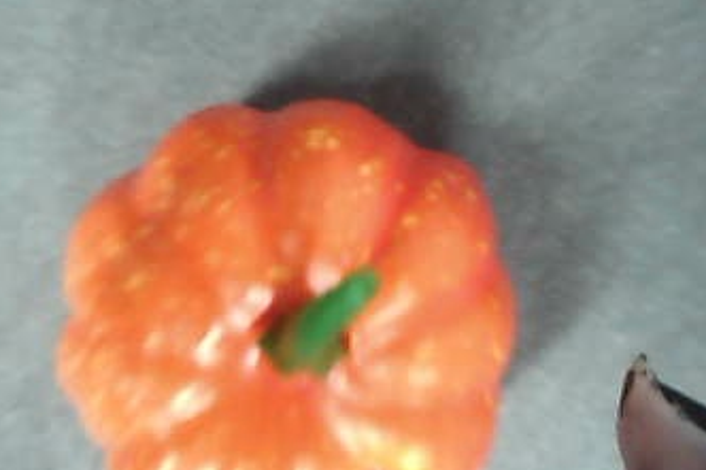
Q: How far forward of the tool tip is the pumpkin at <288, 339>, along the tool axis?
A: 1.4 cm.
